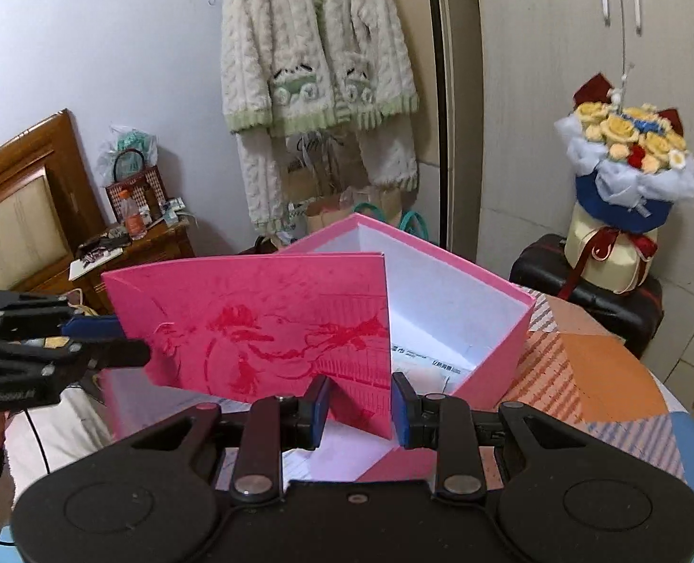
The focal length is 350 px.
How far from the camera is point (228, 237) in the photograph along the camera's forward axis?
1595 mm

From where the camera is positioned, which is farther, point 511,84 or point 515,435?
point 511,84

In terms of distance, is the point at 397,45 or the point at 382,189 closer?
the point at 397,45

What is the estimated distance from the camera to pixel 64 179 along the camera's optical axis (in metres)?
1.009

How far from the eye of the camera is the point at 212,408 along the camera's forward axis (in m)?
0.086

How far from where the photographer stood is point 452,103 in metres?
0.943

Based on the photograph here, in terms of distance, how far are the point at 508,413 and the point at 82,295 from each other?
1.341 metres

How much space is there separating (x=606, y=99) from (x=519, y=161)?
347 mm

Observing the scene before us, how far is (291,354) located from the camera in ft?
0.465

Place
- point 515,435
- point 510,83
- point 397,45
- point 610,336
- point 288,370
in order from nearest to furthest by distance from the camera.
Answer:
point 515,435
point 288,370
point 610,336
point 510,83
point 397,45

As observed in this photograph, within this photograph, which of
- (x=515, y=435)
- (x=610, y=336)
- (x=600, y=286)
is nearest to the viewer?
(x=515, y=435)

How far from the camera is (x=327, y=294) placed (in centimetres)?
12.9

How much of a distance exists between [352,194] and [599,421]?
1027mm

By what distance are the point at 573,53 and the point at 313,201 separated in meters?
1.044

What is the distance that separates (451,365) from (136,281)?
256mm

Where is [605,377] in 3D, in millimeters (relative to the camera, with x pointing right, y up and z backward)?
(269, -96, -288)

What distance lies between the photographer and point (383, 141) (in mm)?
1089

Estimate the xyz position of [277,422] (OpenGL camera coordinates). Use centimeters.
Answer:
(-1.7, -3.4, -8.1)

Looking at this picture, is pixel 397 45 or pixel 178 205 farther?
pixel 178 205

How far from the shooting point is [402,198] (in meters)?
1.297

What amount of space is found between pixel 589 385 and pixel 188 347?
35.2 cm

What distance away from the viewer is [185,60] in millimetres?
1099

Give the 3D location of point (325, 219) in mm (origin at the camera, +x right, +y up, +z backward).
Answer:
(-66, 194, -1097)
